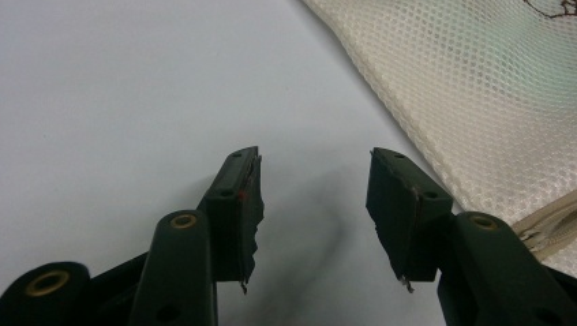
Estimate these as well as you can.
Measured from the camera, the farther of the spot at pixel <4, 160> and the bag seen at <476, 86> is the bag seen at <476, 86>.
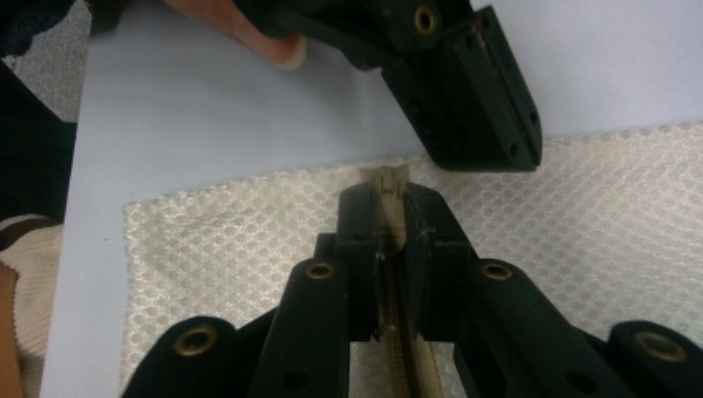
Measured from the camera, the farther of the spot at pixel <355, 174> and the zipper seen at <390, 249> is the spot at pixel <355, 174>.
